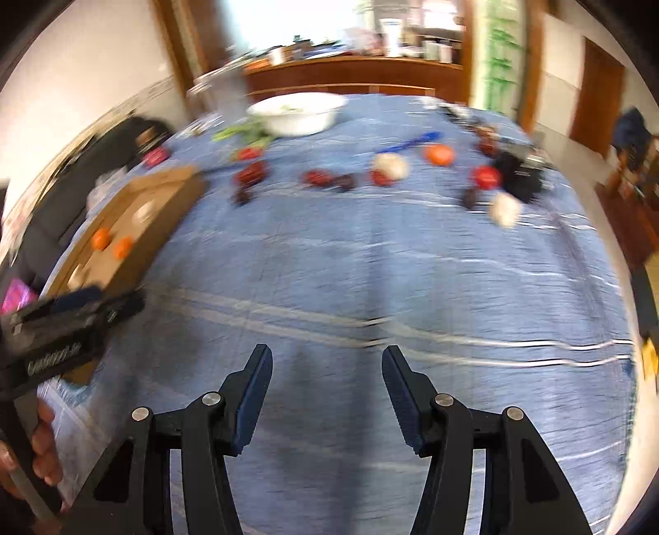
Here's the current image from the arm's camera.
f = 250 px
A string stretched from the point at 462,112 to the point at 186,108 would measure 1.588m.
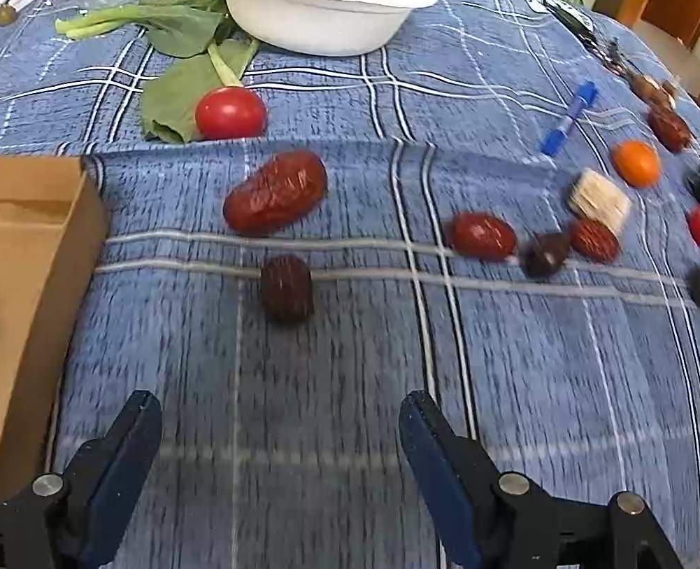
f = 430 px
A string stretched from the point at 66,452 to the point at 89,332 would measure 0.047m.
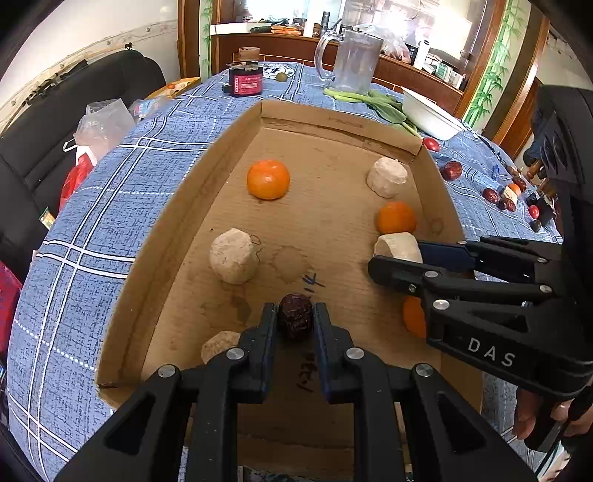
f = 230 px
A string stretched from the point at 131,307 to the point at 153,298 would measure 0.019m.
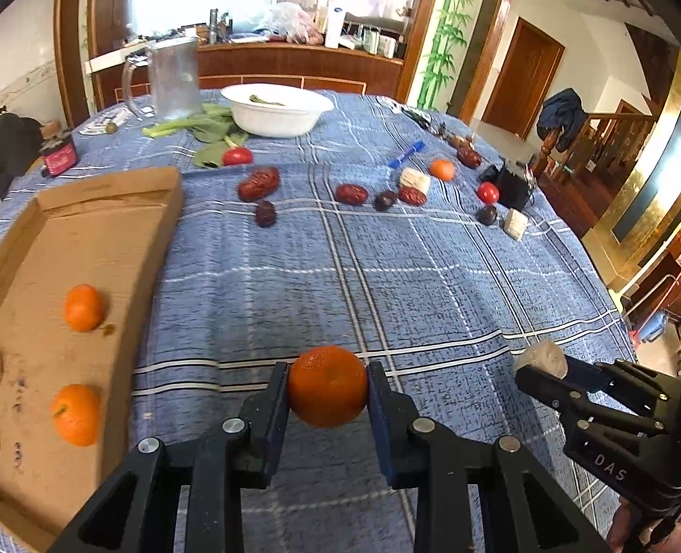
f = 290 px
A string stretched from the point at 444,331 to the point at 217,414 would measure 0.163m.
